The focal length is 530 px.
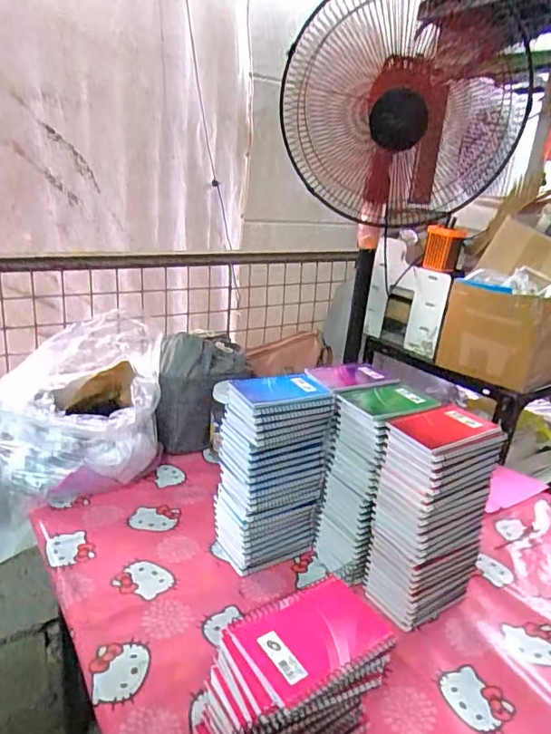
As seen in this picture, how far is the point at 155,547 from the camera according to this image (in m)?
0.848

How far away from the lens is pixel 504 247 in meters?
1.234

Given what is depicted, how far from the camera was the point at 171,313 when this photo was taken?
3.973 feet

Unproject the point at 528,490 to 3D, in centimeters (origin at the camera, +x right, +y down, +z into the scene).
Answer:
(52.1, 25.4, 109.3)

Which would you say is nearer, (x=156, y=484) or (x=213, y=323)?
(x=156, y=484)

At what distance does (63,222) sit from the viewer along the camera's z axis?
5.805 feet

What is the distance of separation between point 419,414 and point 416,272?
0.710 meters

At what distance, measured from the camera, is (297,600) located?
1.712ft

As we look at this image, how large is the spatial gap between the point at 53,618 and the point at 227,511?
641 millimetres

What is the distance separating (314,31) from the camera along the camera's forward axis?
911mm

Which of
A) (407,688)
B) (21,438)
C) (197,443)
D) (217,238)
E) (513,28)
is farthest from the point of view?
(217,238)

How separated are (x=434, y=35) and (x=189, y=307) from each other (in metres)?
1.167

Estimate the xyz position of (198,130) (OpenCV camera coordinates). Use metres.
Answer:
(-0.306, -0.948, 2.127)

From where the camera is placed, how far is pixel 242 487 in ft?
2.515

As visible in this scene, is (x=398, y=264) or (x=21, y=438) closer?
(x=21, y=438)

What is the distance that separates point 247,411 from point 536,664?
1.646 feet

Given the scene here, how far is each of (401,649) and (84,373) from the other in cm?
75.2

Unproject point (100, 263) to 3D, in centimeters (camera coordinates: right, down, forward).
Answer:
(-34.5, -20.4, 104.7)

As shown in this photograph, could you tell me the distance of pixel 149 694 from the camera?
2.001 feet

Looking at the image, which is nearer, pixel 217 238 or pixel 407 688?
pixel 407 688

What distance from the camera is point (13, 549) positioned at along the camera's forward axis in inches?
42.08

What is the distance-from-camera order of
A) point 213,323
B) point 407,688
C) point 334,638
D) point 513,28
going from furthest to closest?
point 513,28, point 213,323, point 407,688, point 334,638

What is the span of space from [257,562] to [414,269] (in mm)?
844
